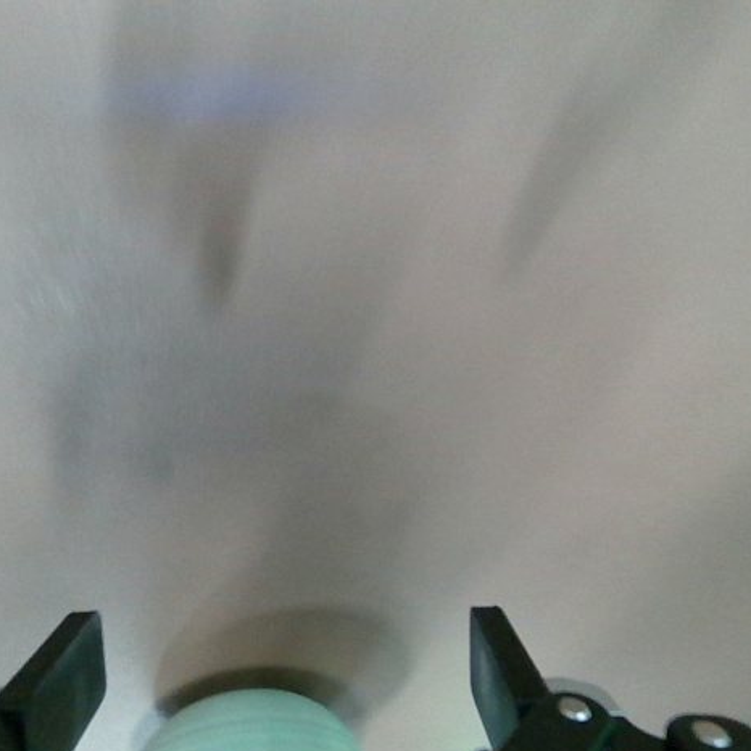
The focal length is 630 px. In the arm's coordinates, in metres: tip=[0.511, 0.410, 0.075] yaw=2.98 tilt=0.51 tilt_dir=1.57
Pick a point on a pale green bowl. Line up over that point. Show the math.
Pale green bowl: at (239, 732)
Going straight down, the gripper lands at: (278, 433)
Offset right in the picture ≈ -0.024 m
Offset up in the picture ≈ -0.113 m
Picture right, in the arm's axes = (cos(yaw), sin(yaw)) = (cos(2.98), sin(2.98)) = (-0.987, 0.161)
Picture up, in the arm's axes = (-sin(yaw), cos(yaw)) = (-0.161, -0.987)
Move = offset right · picture right + offset up · picture up = -0.024 · (-0.987, 0.161) + (-0.113) · (-0.161, -0.987) = (0.042, 0.108) m
Goal = tip + move = (0.511, 0.410) + (0.042, 0.108) = (0.553, 0.518) m
Distance to move = √(0.042² + 0.108²) = 0.116 m
Lined up to begin with (within 0.02 m)? 0.116 ≥ 0.02, so no
